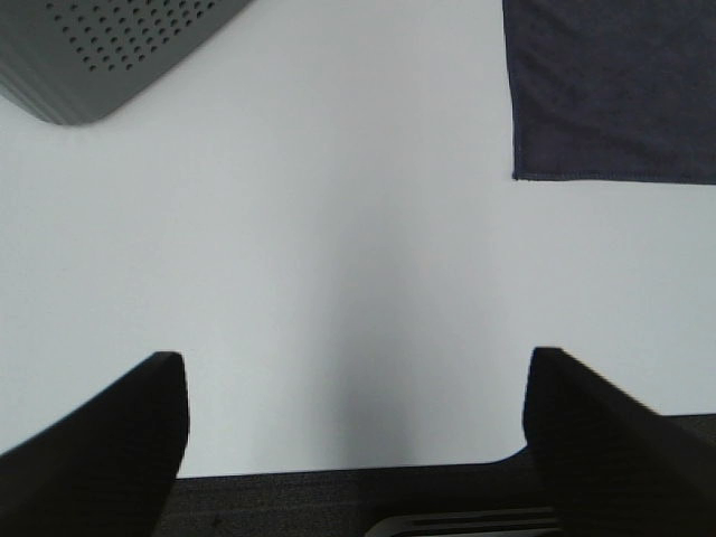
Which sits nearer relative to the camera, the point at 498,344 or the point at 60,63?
the point at 60,63

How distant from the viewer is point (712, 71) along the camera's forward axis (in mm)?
445

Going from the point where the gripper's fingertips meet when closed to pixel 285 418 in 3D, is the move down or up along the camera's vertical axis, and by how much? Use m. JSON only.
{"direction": "down", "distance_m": 0.082}

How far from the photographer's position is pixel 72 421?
8.7 centimetres

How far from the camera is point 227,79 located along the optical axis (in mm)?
420

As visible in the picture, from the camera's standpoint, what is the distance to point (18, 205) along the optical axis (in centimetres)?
38.6

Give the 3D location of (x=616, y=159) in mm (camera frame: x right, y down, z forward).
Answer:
(197, -64, 421)

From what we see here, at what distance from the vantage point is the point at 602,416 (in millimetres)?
90

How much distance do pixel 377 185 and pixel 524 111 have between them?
5.11 inches

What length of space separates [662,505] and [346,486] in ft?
1.000

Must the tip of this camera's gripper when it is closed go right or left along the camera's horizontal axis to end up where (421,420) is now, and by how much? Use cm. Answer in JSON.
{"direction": "right", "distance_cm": 4.3}

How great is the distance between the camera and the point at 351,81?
0.426 meters

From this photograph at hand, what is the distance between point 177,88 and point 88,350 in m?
0.197

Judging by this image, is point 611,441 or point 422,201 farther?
point 422,201

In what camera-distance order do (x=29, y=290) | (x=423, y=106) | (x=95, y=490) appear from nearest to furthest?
(x=95, y=490) < (x=29, y=290) < (x=423, y=106)

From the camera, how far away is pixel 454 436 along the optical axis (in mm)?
362

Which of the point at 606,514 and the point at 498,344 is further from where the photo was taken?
the point at 498,344

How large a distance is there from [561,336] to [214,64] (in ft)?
1.060

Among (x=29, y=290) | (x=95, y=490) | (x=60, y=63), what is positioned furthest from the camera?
(x=29, y=290)

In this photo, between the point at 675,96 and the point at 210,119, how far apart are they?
0.360m

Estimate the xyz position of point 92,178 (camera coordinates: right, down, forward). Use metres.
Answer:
(-0.187, -0.046, 0.394)

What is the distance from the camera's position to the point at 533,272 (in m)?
0.395

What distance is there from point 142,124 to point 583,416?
1.265ft

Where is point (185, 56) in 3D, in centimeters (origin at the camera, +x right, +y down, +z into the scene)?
(-13.0, -14.3, 42.3)

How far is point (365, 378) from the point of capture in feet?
1.208

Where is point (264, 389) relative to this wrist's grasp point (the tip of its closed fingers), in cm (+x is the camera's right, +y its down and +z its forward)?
(-6.0, 6.4, 24.2)

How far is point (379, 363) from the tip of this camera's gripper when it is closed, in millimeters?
256
